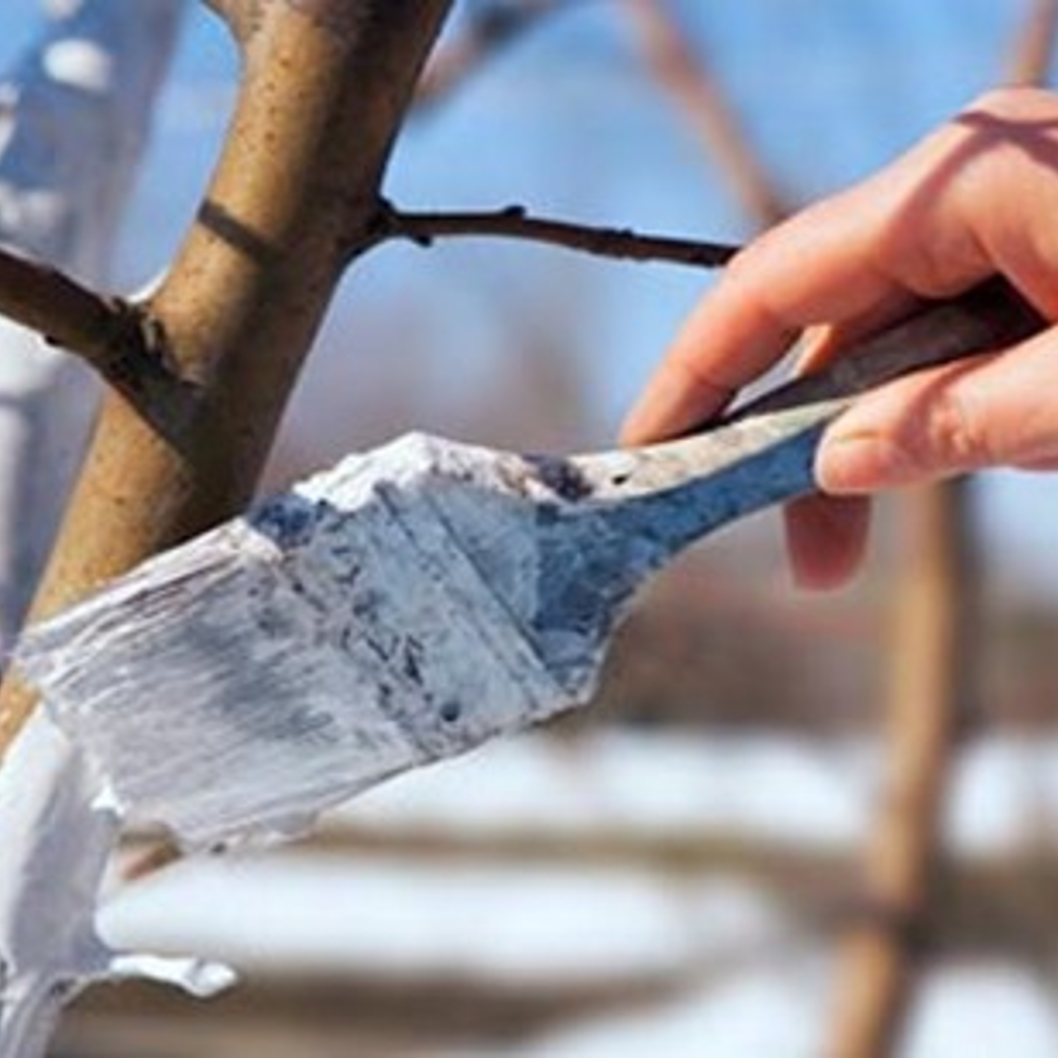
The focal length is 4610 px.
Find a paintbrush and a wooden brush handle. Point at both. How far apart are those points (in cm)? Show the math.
Paintbrush: pixel (420, 599), depth ≈ 83.0 cm
Wooden brush handle: pixel (784, 427), depth ≈ 86.2 cm
Gap across the image ≈ 7.4 cm
Depth gap = 86.2 − 83.0 = 3.2 cm
Straight-line distance = √(gap across the image² + depth gap²) = √(7.4² + 3.2²) = 8.1 cm
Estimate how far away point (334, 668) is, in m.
0.833
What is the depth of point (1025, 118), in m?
0.863
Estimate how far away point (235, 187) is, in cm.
87.5
